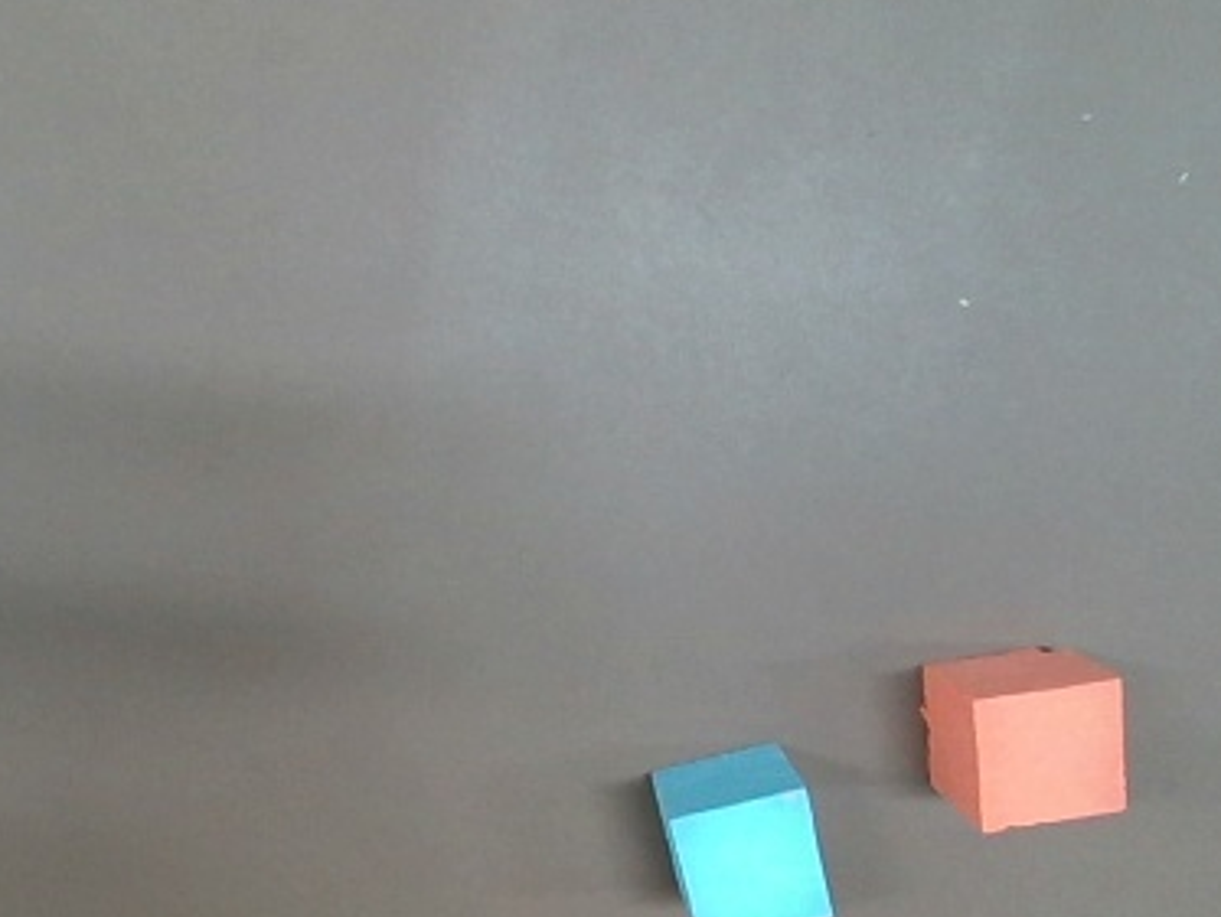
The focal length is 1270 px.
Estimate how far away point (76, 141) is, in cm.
51.4
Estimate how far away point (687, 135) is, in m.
0.519
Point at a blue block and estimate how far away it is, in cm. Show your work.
Location: (736, 814)
Opposite edges: (673, 863), (815, 827)
Apparent size = √((815 − 673)² + (863 − 827)²) = 146 px
True size ≈ 6.1 cm
Depth = focal length × true size ÷ apparent size = 1270 × 6.1 ÷ 146 = 53.1 cm
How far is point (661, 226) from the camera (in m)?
0.526
